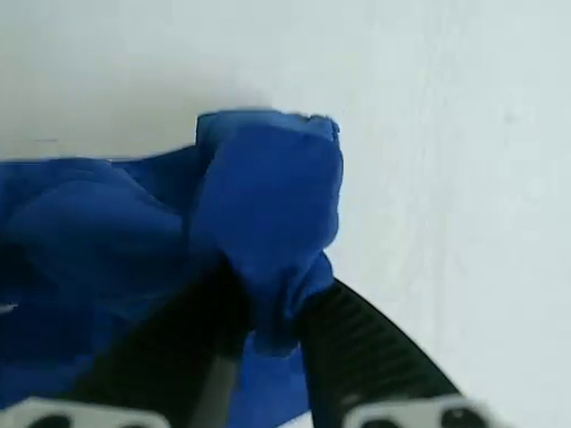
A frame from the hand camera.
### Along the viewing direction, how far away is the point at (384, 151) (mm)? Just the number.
283

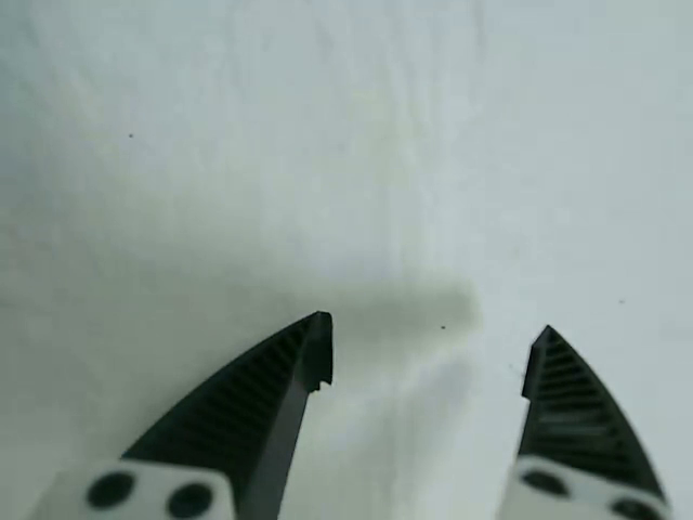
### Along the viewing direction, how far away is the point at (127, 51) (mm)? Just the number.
122

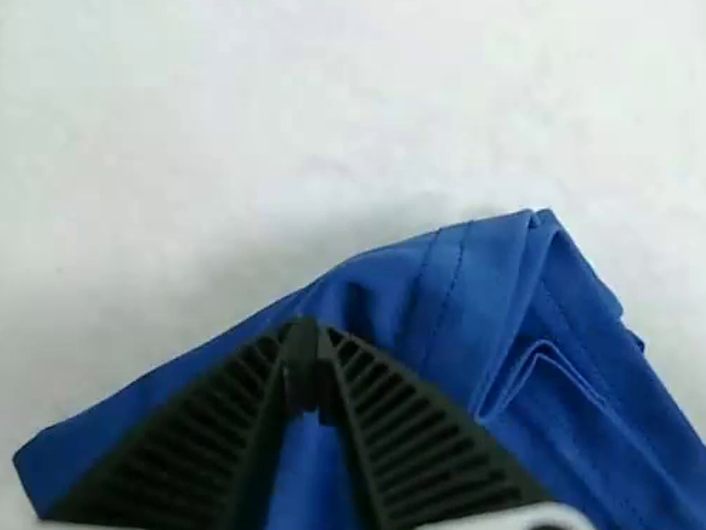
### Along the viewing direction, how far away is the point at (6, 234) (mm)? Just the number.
173

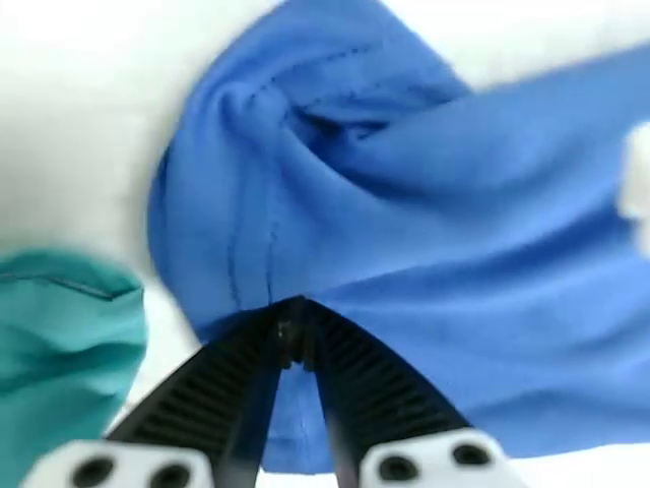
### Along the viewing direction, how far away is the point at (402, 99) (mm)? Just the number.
108

